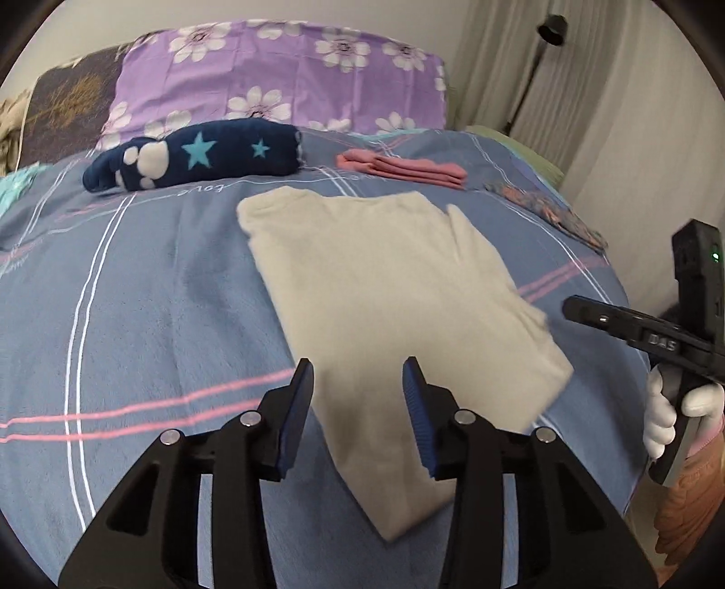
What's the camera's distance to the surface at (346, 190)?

Approx. 35.5 centimeters

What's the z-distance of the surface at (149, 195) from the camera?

Approx. 27.9 centimeters

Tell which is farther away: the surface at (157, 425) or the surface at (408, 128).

The surface at (408, 128)

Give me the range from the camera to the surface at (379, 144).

Approx. 77.5 centimeters

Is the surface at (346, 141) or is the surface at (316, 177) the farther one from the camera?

The surface at (346, 141)

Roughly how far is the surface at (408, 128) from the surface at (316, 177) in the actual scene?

Approx. 92.3 centimeters

